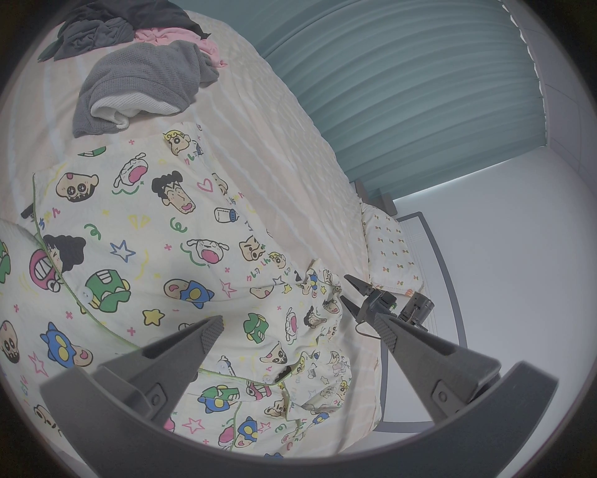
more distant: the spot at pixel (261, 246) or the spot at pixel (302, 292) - the spot at pixel (302, 292)
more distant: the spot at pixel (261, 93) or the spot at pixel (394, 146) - the spot at pixel (394, 146)
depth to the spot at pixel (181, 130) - 17.1 cm
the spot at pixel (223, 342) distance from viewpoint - 17.0 cm
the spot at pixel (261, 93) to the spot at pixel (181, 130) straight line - 49.1 cm
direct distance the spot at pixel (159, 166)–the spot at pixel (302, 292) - 30.9 cm
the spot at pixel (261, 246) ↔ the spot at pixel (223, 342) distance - 15.4 cm
